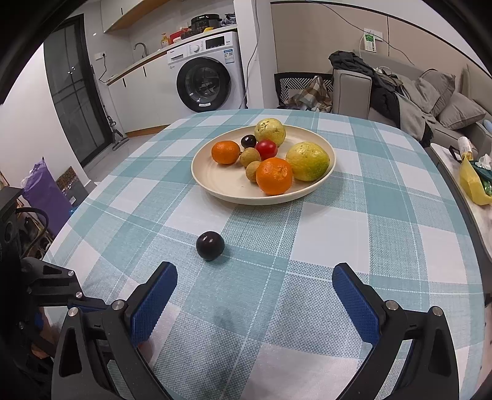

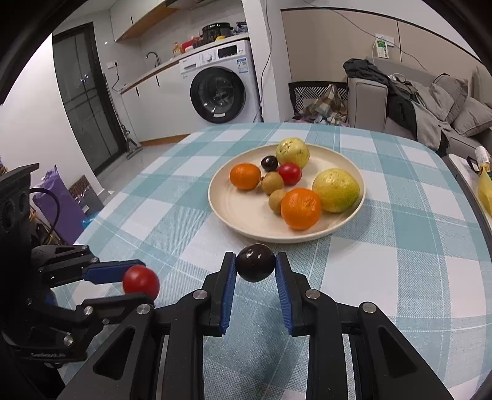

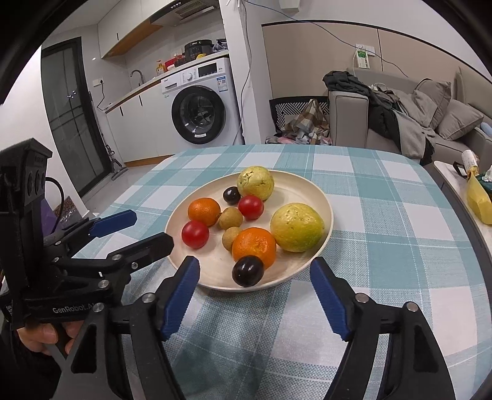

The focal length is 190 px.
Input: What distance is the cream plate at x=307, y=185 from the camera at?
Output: Around 24.7 centimeters
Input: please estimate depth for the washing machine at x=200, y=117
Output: Around 149.9 centimeters
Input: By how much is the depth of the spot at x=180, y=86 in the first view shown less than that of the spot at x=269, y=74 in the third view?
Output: 30.3 centimeters
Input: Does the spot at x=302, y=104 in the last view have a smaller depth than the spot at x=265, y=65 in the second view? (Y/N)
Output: N
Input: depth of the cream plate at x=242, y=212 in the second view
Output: Around 23.3 centimeters
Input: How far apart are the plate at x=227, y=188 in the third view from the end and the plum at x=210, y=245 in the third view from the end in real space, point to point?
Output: Around 9.8 centimeters
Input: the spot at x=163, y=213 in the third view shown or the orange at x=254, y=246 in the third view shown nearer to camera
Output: The orange at x=254, y=246 in the third view shown
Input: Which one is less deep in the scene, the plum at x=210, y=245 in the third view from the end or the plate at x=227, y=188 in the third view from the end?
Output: The plum
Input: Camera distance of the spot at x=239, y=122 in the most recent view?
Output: Around 143.5 centimeters
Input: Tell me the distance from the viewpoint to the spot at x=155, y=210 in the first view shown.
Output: Around 23.5 centimeters
